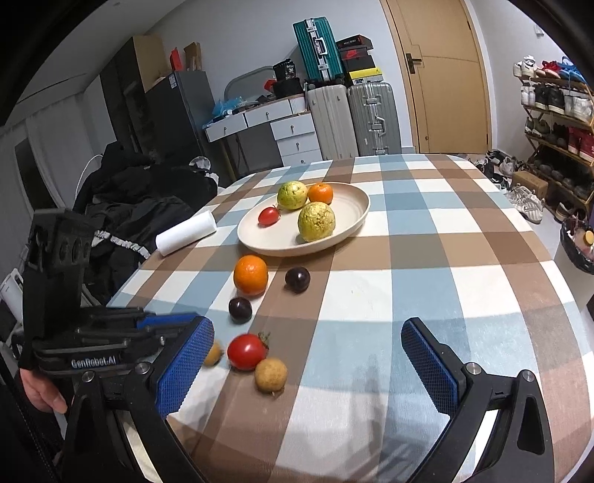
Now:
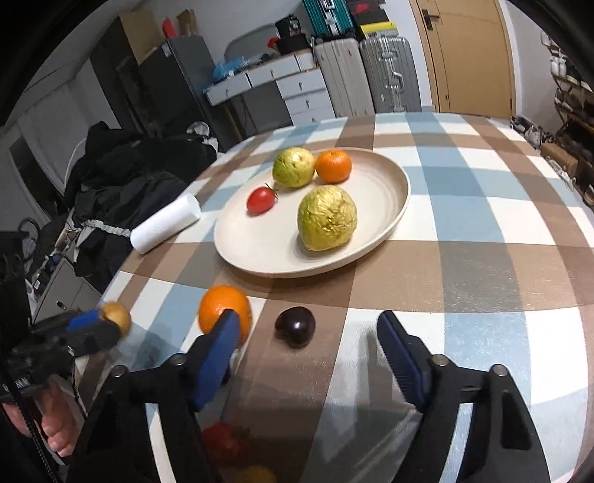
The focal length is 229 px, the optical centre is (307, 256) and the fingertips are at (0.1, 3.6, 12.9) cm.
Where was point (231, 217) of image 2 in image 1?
[247, 226]
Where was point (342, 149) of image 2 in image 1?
[327, 183]
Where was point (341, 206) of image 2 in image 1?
[325, 212]
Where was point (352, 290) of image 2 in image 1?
[333, 262]
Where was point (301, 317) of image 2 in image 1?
[302, 271]
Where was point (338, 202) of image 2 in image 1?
[323, 210]
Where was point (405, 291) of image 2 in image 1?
[365, 261]
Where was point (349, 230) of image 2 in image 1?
[330, 228]
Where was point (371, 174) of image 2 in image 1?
[346, 199]
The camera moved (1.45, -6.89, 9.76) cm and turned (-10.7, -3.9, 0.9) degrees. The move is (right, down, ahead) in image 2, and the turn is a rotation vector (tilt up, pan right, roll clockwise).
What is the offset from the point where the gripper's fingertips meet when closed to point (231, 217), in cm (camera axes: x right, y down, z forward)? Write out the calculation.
Same point in image 1: (247, 226)
Lens distortion: small
Corrected for the turn = (247, 226) rotated by (10.7, 3.9, -0.9) degrees = (260, 183)
Shift in y = 183 - 217 = -34 px
Pixels from centre = 183 - 256 = -73 px
Depth = (focal length × move down - pixels from centre × move ahead) / shift = (229 × (-6.89) - (-73) × 9.76) / (-34) = (-1577.81 - (-712.48)) / (-34) = -865.33 / (-34) = 25.5 cm
Right of the camera ≈ -9.0 cm
Down from the camera ≈ -4.6 cm
Offset = (right, down, depth) - fingertips = (-9.0, -4.6, 25.5) - (0.1, 3.6, 12.9) = (-9.1, -8.2, 12.6) cm
Between the fingers? no
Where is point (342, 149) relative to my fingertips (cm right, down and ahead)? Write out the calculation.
Same point in image 1: (327, 183)
Lens distortion: too large to triangulate
Depth by eye ≈ 27.5 cm
Right of the camera ≈ 4.5 cm
Down from the camera ≈ -14.1 cm
Offset = (right, down, depth) - fingertips = (4.5, -14.1, 27.5) - (0.1, 3.6, 12.9) = (4.4, -17.7, 14.6) cm
Between the fingers? no
